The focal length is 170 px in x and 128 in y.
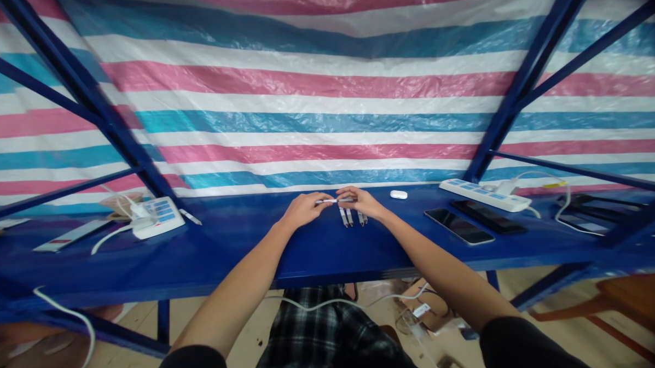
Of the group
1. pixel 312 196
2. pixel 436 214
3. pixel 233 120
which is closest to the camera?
pixel 312 196

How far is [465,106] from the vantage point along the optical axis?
0.547 metres

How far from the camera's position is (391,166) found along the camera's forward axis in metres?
0.694

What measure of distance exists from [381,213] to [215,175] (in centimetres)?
59.7

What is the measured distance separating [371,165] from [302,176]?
10.81 inches

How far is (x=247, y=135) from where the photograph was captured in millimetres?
534

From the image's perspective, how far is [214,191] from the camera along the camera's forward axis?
65.2 centimetres

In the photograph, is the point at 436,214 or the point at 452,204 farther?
the point at 436,214

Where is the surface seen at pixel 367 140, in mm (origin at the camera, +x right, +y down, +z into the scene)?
(143, -205, 618)

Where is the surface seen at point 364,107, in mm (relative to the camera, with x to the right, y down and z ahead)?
(118, -327, 558)

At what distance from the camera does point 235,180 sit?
641 mm

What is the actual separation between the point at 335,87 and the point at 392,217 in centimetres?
51.5

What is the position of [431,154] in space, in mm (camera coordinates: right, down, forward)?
(397, -150, 665)

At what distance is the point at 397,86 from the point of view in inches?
21.21

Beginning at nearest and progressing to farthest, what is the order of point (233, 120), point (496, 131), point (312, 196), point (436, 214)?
point (312, 196)
point (233, 120)
point (496, 131)
point (436, 214)

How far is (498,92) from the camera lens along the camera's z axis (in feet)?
1.699

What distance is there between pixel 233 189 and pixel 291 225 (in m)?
0.406

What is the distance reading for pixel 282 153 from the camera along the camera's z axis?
597 mm

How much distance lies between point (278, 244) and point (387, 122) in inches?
23.22

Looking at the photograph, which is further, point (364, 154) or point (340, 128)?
point (364, 154)

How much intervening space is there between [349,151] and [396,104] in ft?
0.806

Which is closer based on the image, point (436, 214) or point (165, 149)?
point (165, 149)

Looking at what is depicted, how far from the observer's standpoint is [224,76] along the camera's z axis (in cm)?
43.9
